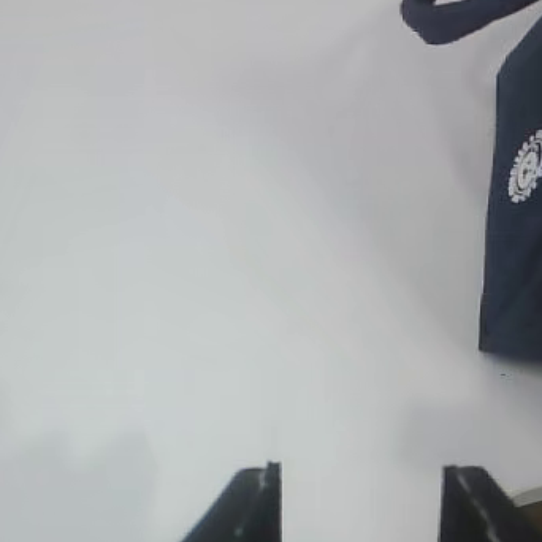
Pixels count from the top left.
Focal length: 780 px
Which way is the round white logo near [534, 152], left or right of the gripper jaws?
Easy: right.
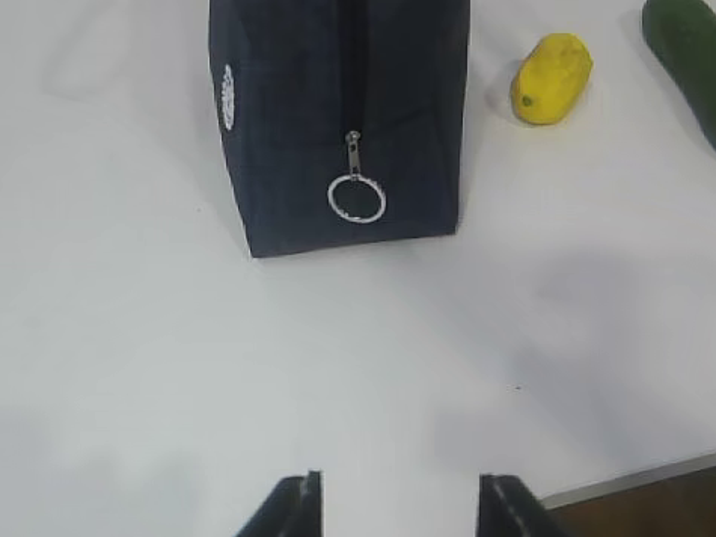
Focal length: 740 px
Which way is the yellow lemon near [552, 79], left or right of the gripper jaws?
Easy: right.
